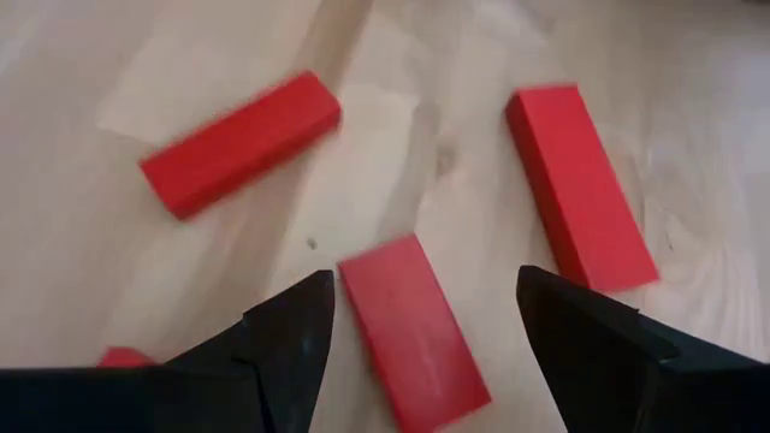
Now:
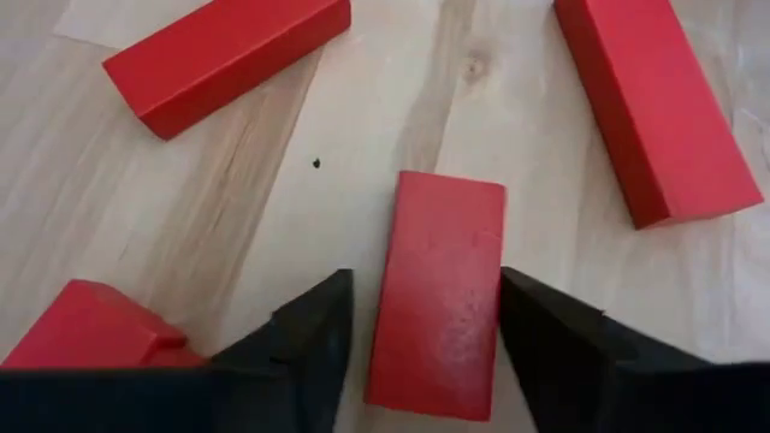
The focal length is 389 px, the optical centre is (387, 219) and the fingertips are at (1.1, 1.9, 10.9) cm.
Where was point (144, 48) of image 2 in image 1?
[177, 152]
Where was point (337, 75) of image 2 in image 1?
[330, 165]
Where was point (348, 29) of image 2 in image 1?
[340, 128]
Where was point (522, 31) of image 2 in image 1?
[480, 132]
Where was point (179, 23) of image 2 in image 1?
[207, 131]
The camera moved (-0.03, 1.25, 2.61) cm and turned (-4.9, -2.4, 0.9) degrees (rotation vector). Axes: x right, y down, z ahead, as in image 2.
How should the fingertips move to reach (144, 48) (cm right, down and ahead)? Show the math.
Same point in image 1: (177, 152)
Lens distortion: small
Without the rotation = (177, 152) rotated by (4.9, 2.4, -0.9) degrees = (193, 122)
Shift in y = 122 - 48 = 74 px
Pixels from centre = 122 - 219 = -97 px
Depth = (focal length · move down - pixels from centre · move ahead) / shift = (389 · 1.25 - (-97) · 2.61) / 74 = (486.25 - (-253.17)) / 74 = 739.42 / 74 = 10.0 cm
Right of the camera = (x - centre x) · depth / focal length = (144 - 387) · 10.0 / 389 = -6.2 cm
Down from the camera = (y - centre y) · depth / focal length = (48 - 219) · 10.0 / 389 = -4.4 cm
From the fingertips = (right, down, depth) - fingertips = (-6.2, -4.4, 10.0) - (1.1, 1.9, 10.9) = (-7.3, -6.3, -0.9) cm
Between the fingers? no
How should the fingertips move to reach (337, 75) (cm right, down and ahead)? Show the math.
Same point in image 1: (330, 165)
Lens distortion: small
Without the rotation = (330, 165) rotated by (4.9, 2.4, -0.9) degrees = (345, 132)
Shift in y = 132 - 75 = 57 px
Pixels from centre = 132 - 219 = -87 px
Depth = (focal length · move down - pixels from centre · move ahead) / shift = (389 · 1.25 - (-87) · 2.61) / 57 = (486.25 - (-227.07)) / 57 = 713.32 / 57 = 12.5 cm
Right of the camera = (x - centre x) · depth / focal length = (337 - 387) · 12.5 / 389 = -1.6 cm
Down from the camera = (y - centre y) · depth / focal length = (75 - 219) · 12.5 / 389 = -4.6 cm
From the fingertips = (right, down, depth) - fingertips = (-1.6, -4.6, 12.5) - (1.1, 1.9, 10.9) = (-2.7, -6.5, 1.6) cm
Between the fingers? no
